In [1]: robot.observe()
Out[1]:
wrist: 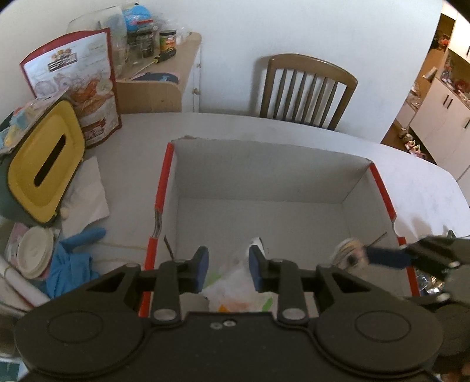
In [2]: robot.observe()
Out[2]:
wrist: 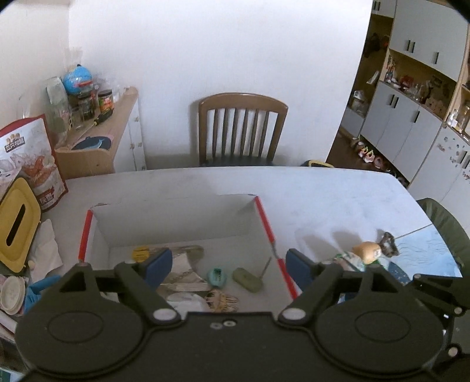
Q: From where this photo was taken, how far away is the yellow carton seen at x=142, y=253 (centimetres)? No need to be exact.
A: 33 cm.
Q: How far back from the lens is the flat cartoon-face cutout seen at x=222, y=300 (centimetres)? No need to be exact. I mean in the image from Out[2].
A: 30 cm.
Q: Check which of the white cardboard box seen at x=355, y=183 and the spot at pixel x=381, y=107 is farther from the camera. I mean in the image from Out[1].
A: The spot at pixel x=381, y=107.
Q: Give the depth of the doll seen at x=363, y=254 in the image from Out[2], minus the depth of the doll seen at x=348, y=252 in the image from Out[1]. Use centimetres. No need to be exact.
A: 20 cm.
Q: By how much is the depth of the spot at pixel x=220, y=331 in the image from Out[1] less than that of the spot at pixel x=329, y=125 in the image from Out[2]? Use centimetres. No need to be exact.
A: 126 cm.
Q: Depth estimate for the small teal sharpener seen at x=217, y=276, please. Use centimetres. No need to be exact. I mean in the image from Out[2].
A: 34 cm.
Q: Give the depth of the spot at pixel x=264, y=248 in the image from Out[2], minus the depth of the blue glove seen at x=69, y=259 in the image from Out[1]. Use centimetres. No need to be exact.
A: 12 cm.
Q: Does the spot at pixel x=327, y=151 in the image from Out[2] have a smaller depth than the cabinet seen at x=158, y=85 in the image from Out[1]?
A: No.
